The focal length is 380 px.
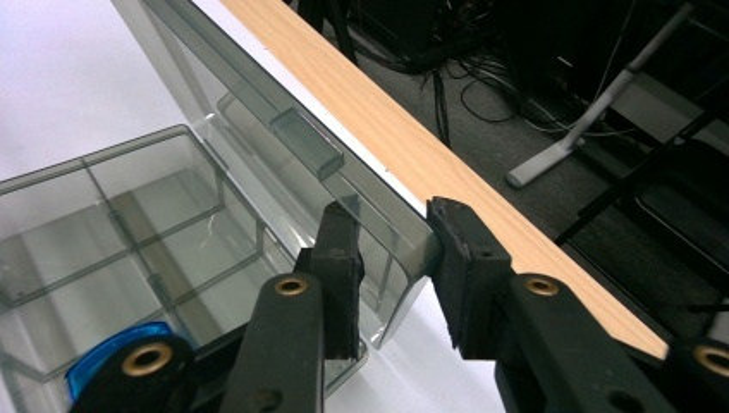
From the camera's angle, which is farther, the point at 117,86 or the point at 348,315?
the point at 117,86

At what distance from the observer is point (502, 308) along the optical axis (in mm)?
73

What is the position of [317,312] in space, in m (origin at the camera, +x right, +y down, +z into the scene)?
(-0.008, 0.018, 0.063)

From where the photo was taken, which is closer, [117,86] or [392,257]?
[392,257]

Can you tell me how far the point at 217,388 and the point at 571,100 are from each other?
2014 millimetres

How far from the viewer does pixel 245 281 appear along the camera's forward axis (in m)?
0.241

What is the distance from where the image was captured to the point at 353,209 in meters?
0.095

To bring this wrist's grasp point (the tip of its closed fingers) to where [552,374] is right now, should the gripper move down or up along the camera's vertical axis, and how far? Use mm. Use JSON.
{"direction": "down", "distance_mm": 17}

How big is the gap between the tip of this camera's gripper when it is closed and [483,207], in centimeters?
27.1

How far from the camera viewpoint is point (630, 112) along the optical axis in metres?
1.298

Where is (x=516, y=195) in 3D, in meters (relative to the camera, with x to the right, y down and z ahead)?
(0.546, -0.037, 1.331)

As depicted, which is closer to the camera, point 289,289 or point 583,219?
point 289,289

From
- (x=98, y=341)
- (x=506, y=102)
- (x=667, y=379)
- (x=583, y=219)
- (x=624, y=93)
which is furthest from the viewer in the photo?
(x=506, y=102)

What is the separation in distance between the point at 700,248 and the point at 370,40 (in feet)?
4.600

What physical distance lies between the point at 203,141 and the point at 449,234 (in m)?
0.229

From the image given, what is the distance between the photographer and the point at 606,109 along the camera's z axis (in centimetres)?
133.9

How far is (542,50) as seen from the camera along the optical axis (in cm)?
158.6

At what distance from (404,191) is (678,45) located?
4.444ft

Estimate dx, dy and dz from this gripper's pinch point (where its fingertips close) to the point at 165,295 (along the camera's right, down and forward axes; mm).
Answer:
(-125, 46, 107)

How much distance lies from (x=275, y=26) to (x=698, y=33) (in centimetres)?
131.0

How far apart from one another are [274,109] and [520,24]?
6.084ft

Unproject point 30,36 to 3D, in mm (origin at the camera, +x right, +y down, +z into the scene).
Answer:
(-297, -150, 331)

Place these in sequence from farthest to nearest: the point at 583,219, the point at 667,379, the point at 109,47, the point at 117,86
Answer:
1. the point at 583,219
2. the point at 109,47
3. the point at 117,86
4. the point at 667,379

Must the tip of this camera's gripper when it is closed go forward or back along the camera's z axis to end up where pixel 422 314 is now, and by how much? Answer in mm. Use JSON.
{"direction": "forward", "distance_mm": 143}

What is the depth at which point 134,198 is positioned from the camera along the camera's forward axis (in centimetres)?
25.9

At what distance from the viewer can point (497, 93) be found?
1683mm

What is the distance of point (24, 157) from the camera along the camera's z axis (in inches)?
10.28
